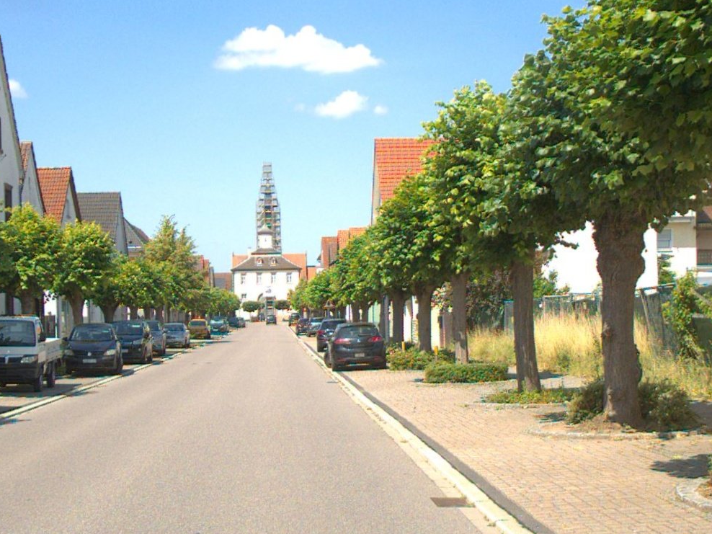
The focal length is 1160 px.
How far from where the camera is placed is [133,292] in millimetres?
50844

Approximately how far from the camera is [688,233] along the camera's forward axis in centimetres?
7321

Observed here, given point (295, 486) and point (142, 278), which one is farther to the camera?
point (142, 278)

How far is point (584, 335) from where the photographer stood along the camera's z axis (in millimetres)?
28336

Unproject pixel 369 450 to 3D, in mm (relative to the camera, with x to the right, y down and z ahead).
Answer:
(157, 2103, 13979)

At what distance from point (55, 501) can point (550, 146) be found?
7324 mm

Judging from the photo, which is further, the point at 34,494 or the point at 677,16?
the point at 34,494

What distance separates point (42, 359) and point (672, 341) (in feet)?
47.1

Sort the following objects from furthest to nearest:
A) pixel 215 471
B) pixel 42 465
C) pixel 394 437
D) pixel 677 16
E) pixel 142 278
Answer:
1. pixel 142 278
2. pixel 394 437
3. pixel 42 465
4. pixel 215 471
5. pixel 677 16

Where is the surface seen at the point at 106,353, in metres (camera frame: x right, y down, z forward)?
(-7.72, 2.54, 35.63)

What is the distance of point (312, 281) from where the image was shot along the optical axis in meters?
75.5

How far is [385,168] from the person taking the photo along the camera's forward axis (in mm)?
76370

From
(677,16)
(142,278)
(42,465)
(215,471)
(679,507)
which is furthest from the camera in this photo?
(142,278)

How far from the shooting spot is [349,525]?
29.0ft

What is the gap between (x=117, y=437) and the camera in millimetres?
15757

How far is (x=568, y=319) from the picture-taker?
31.5 m

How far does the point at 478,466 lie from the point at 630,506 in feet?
9.58

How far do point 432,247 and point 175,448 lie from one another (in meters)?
13.8

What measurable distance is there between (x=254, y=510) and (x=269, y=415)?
31.2 feet

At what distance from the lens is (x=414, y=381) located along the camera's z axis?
91.9 ft

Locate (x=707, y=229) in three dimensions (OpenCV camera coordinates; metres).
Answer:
(22.24, -2.24, 75.13)

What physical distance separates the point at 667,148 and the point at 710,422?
540 cm
